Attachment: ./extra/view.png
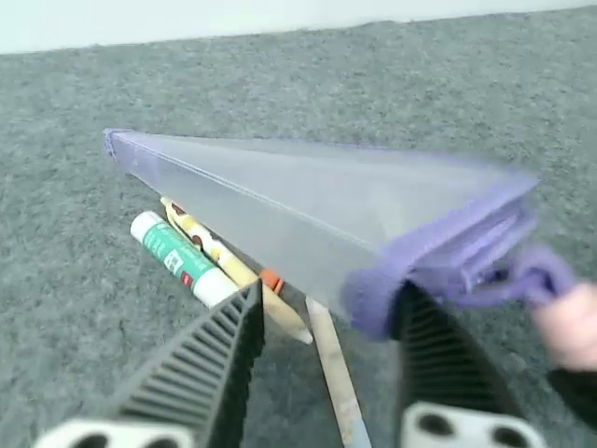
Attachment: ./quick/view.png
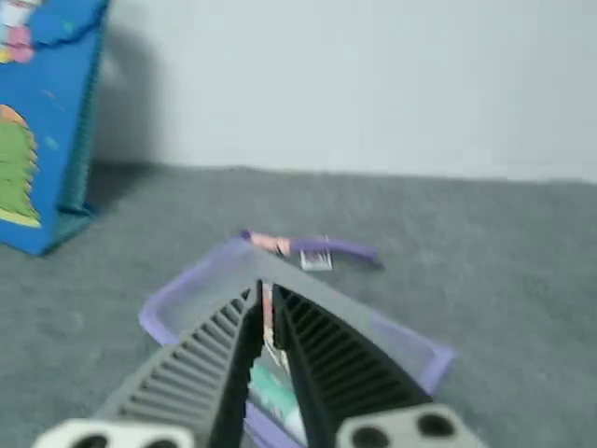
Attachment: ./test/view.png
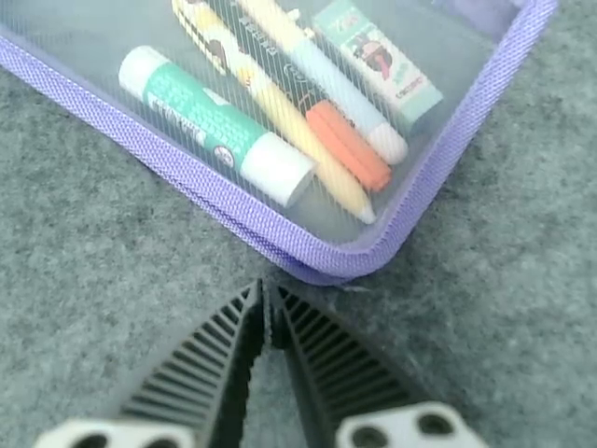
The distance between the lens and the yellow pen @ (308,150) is 169 mm.
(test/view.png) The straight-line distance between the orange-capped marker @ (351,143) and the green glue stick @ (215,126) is 53 mm.
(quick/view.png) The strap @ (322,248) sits 431 mm from the camera.
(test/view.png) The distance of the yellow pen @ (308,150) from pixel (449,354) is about 92 mm.
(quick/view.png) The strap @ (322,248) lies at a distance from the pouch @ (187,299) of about 142 mm.
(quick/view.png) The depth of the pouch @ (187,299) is 371 mm.
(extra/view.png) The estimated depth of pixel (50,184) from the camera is 292 mm.
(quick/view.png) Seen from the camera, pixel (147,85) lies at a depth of 499 mm.
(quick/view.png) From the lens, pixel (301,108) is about 507 mm away.
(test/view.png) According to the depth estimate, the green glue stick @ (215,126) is 161 mm from the camera.
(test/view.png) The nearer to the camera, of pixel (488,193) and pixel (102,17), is pixel (488,193).
